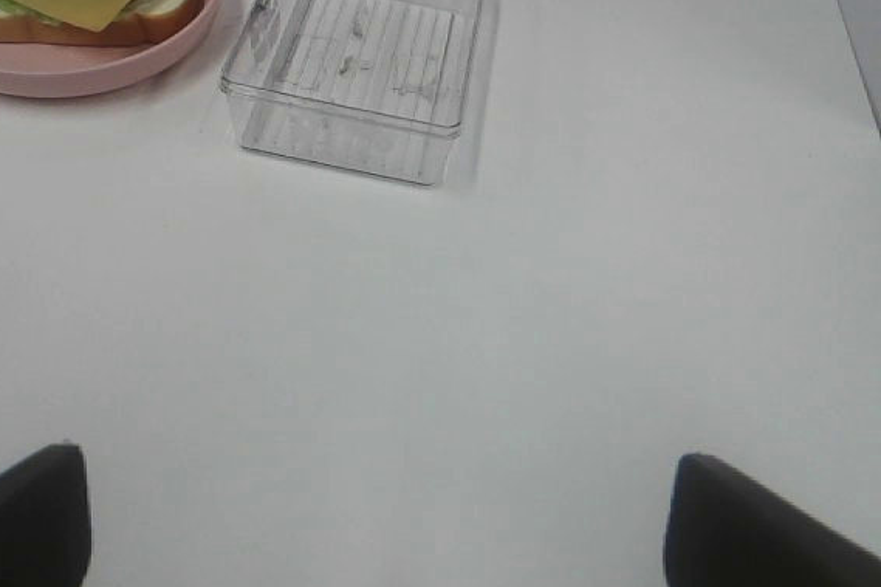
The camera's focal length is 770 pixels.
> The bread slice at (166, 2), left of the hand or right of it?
left
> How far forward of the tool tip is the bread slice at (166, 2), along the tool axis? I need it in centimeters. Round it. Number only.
41
